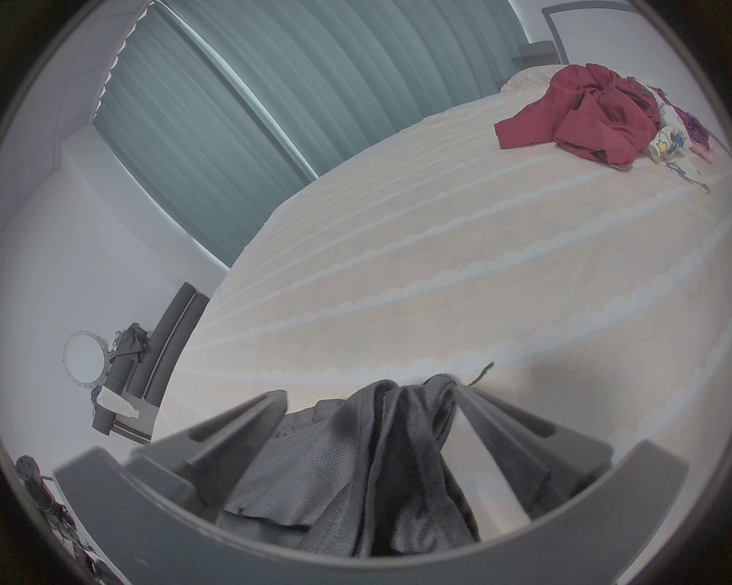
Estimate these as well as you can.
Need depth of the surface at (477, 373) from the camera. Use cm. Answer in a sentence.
The camera sees the surface at (477, 373) at a depth of 11.1cm.
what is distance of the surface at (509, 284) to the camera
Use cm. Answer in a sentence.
Along the camera's viewing axis, the surface at (509, 284) is 13.2cm out.
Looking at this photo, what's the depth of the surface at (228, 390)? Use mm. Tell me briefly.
From the lens, the surface at (228, 390) is about 245mm away.
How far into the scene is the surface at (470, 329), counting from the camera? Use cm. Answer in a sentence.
In camera coordinates, the surface at (470, 329) has a depth of 13.0cm.
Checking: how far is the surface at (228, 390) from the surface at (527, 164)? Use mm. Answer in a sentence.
The distance separating the surface at (228, 390) and the surface at (527, 164) is roughly 546mm.
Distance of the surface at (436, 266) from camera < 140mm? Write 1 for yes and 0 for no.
0
